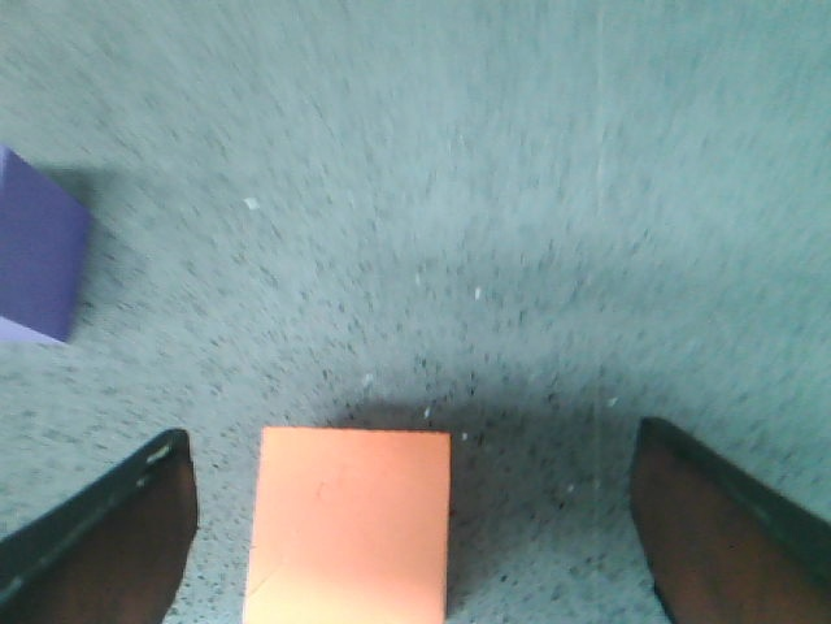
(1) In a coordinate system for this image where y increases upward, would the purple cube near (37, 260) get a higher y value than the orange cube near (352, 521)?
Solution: Yes
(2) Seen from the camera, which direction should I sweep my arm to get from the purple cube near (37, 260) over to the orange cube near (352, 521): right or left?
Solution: Right
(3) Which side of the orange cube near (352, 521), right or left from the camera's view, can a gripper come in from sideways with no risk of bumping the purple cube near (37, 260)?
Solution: Right
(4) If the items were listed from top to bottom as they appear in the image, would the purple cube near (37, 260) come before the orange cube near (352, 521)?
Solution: Yes
